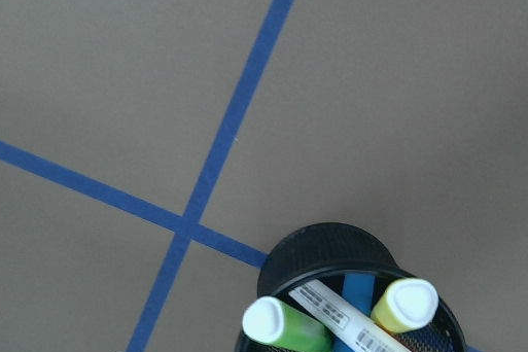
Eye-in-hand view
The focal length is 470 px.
(1) After a horizontal flip of the image, would the light green marker @ (274, 324) sit on the right side of the yellow marker @ (407, 307)?
1) yes
2) no
Solution: 1) yes
(2) From the camera's view, to catch the yellow marker @ (407, 307) before it topples sideways into the light green marker @ (274, 324), put the support on its right or left side?
1) left
2) right
Solution: 1) left
